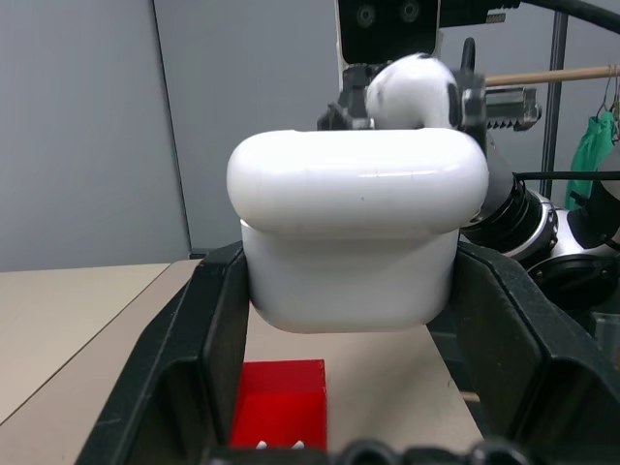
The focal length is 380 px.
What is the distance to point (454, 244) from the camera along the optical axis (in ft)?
0.273

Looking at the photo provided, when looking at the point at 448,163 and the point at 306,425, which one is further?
the point at 306,425

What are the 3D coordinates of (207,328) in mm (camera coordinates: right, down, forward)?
(-17, 16, 63)

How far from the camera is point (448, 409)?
298 millimetres

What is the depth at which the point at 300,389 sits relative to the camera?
0.318m

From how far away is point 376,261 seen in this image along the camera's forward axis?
83 mm

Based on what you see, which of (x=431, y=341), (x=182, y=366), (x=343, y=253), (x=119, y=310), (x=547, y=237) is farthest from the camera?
(x=119, y=310)

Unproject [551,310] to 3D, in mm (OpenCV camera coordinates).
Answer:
(41, 13, 64)

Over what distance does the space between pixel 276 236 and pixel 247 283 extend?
0.067 ft

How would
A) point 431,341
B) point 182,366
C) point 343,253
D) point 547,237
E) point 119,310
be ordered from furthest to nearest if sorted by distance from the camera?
point 119,310 > point 431,341 > point 547,237 > point 343,253 > point 182,366

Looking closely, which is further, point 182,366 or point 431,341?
point 431,341

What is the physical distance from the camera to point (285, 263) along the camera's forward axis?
0.084 m

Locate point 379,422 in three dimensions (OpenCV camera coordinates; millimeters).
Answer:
(53, 145, 291)

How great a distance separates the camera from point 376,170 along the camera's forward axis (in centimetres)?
6.8

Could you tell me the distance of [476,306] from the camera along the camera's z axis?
0.078 metres

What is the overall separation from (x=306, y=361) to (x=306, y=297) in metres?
0.243

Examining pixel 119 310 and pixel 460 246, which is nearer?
pixel 460 246

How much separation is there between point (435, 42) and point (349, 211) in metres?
0.125

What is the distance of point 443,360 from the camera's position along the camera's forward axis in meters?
0.361

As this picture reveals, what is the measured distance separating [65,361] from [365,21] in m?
0.454

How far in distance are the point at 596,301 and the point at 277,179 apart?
327 mm

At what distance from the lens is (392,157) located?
69mm
